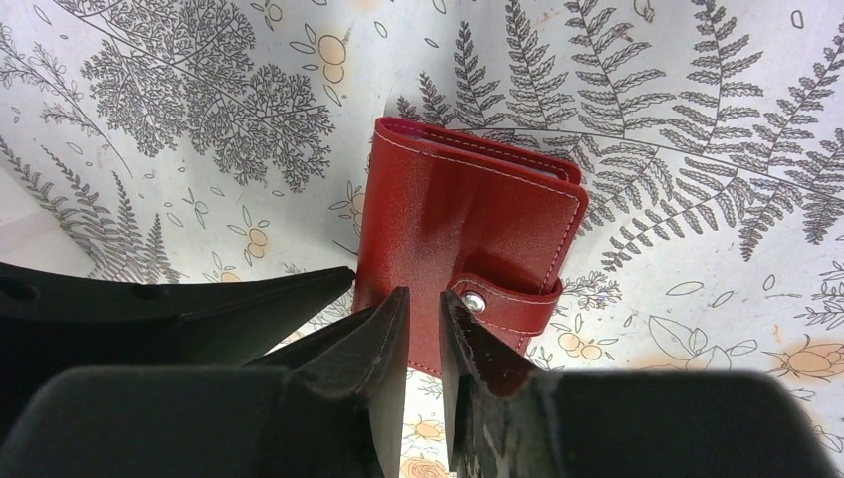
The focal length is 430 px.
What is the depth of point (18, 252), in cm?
21.8
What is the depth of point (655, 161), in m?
0.14
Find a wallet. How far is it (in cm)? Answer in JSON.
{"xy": [476, 201], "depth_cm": 14.4}
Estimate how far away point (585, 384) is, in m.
0.03
